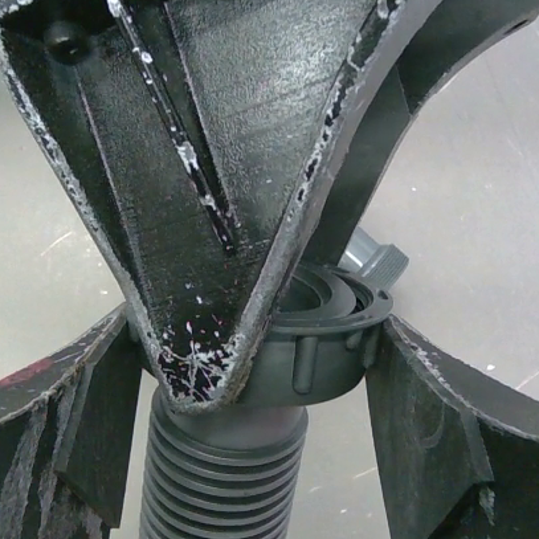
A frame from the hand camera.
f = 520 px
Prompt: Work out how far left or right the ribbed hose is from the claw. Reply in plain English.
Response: 0.4 inches to the left or so.

